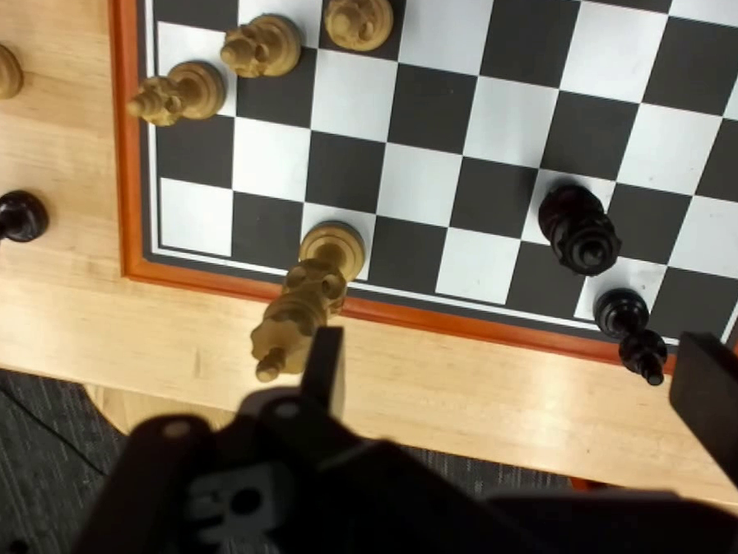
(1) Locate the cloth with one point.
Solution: No cloth in view.
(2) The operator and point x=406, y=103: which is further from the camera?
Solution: Not in frame.
(3) how far is the chessboard @ x=416, y=182 from point x=121, y=248 in real life
Solution: Roughly 180 mm.
